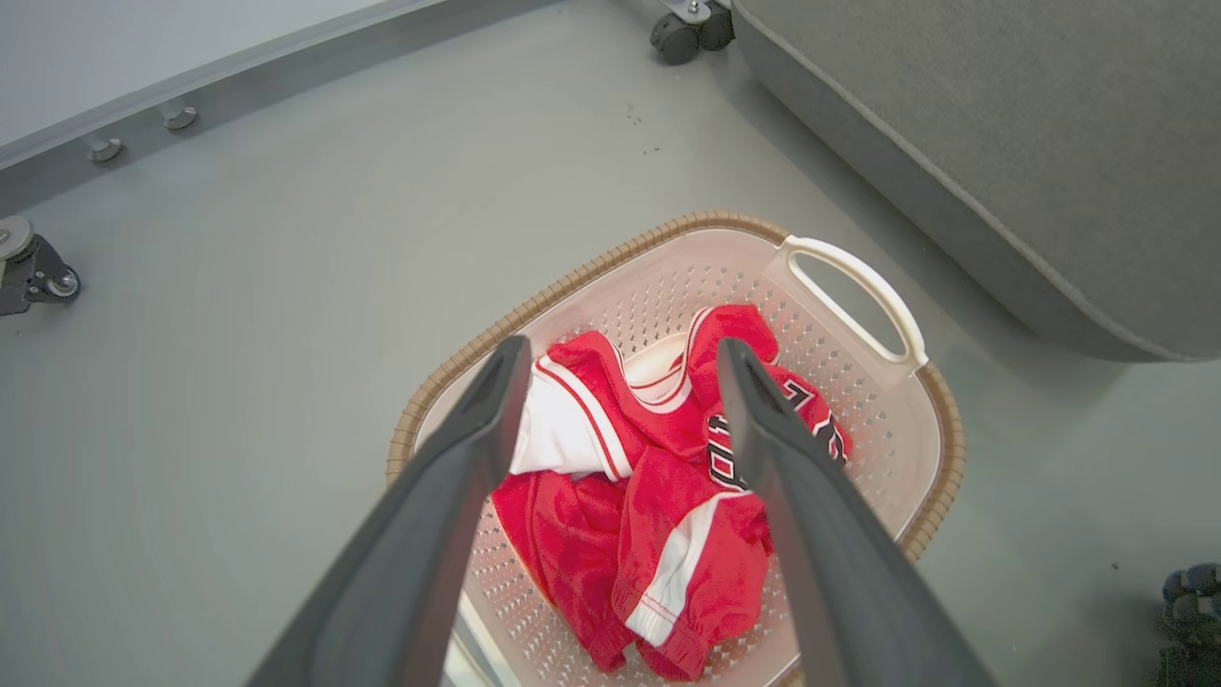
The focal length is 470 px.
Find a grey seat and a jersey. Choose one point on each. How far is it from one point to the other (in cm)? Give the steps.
Grey seat: pixel (1019, 113), depth ≈ 32.4 cm
Jersey: pixel (633, 432), depth ≈ 31.8 cm
Difference across the image ≈ 36.0 cm
Depth difference = 32.4 − 31.8 = 0.6 cm
Straight-line distance = √(difference across the image² + depth difference²) = √(36.0² + 0.6²) = 36.0 cm
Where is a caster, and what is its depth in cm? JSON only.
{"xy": [675, 36], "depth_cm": 58.1}
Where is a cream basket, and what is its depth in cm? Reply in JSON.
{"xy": [713, 259], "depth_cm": 34.1}
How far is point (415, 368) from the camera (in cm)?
42.0
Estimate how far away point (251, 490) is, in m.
0.370
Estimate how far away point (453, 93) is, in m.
0.572
